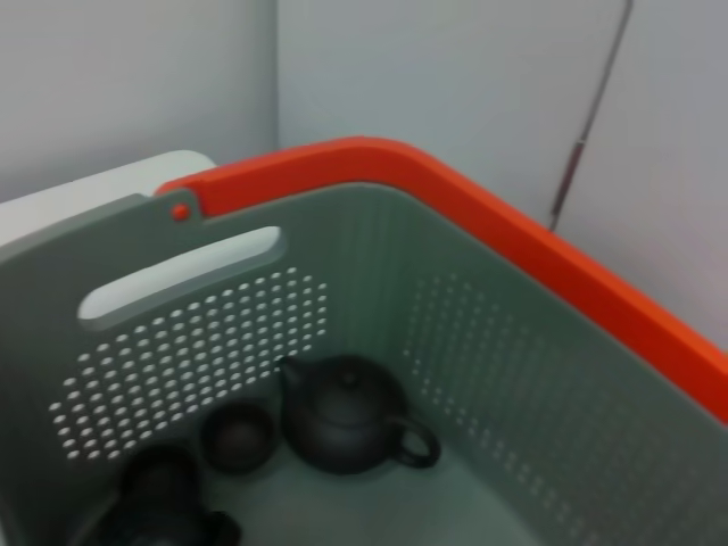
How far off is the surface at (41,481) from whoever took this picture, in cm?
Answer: About 35 cm.
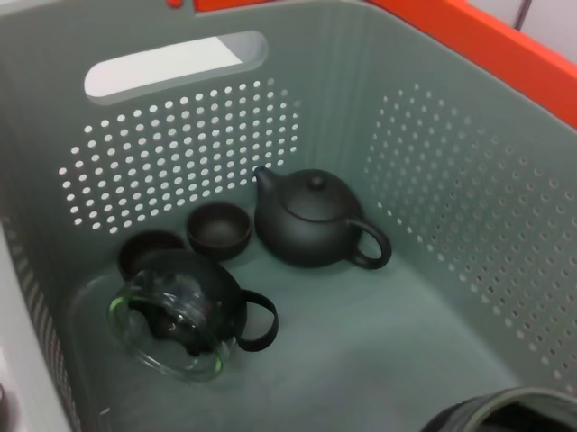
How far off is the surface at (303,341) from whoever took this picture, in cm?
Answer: About 35 cm.
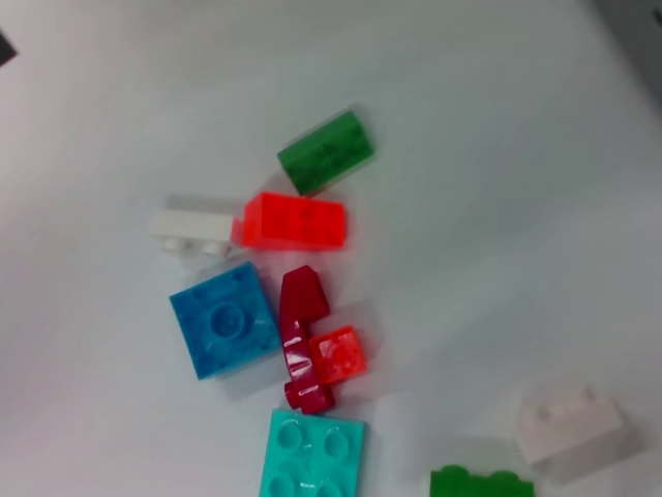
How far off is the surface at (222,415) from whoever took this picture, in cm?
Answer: About 22 cm.
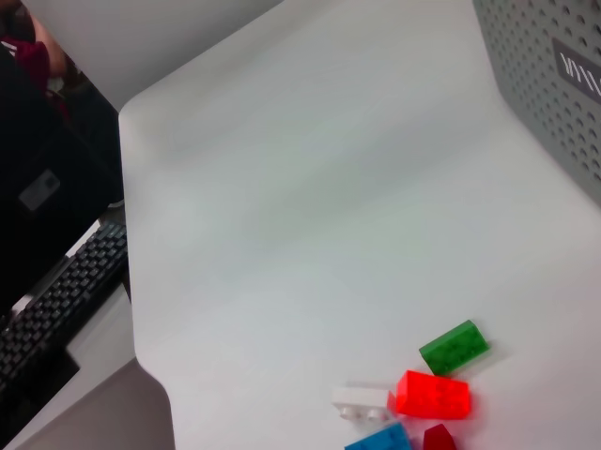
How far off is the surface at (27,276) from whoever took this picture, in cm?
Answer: About 74 cm.
